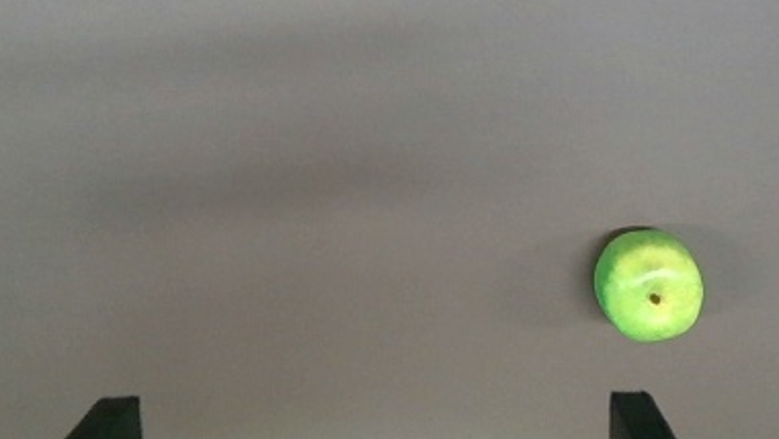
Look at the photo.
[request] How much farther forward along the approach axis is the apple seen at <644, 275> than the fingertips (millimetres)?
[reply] approximately 403 millimetres
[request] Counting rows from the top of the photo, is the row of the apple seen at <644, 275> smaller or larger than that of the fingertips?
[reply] smaller
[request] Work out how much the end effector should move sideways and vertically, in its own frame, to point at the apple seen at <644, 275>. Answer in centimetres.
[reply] right: 17.2 centimetres, down: 10.1 centimetres
